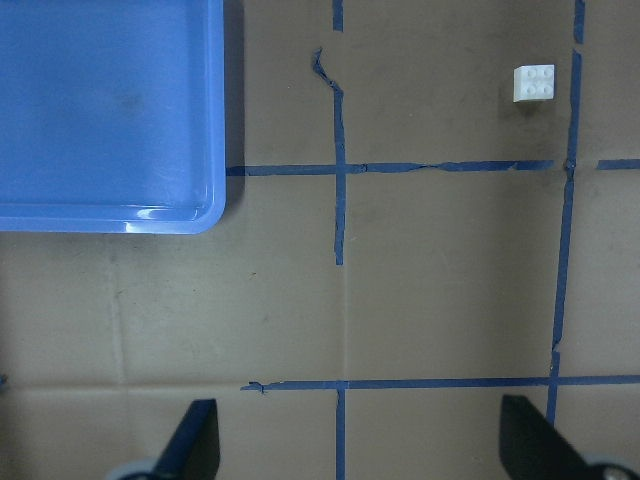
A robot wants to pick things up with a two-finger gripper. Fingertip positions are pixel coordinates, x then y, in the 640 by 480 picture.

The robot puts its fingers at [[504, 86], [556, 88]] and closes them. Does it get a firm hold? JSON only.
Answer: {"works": true}

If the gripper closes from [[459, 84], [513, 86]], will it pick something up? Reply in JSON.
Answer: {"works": false, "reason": "finger_hits_object"}

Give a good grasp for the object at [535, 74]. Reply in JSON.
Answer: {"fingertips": [[503, 85], [557, 83]]}

